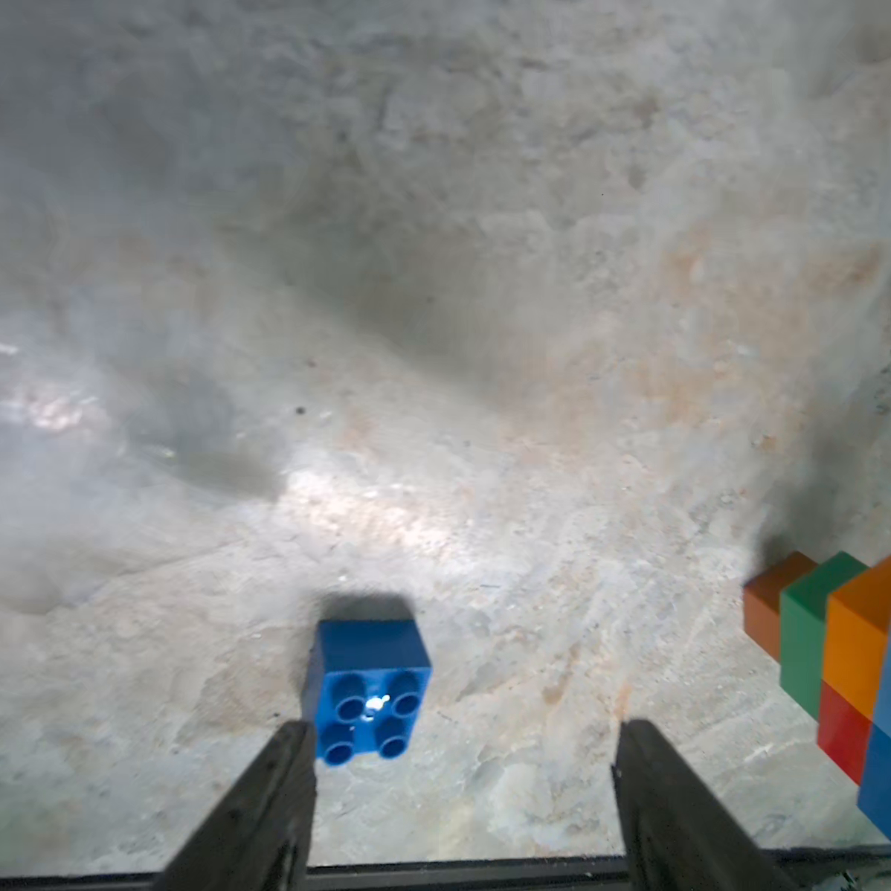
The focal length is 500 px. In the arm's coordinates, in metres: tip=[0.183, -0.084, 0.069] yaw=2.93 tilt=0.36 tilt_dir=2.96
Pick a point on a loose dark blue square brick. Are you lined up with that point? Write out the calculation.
Loose dark blue square brick: pixel (367, 681)
Where the gripper would land: (390, 546)
Offset right in the image ≈ -0.014 m
Offset up in the image ≈ -0.026 m
Image right, in the arm's axes = (cos(yaw), sin(yaw)) = (cos(2.93), sin(2.93)) = (-0.978, 0.210)
Image up, in the arm's axes = (-sin(yaw), cos(yaw)) = (-0.210, -0.978)
Move = offset right × image right + offset up × image up = -0.014 × (-0.978, 0.210) + (-0.026) × (-0.210, -0.978) = (0.019, 0.022) m
New position = tip + move = (0.183, -0.084) + (0.019, 0.022) = (0.202, -0.062) m
Length of the move = √(0.019² + 0.022²) = 0.029 m
Lined up (within 0.02 m)? 0.029 ≥ 0.02, so no
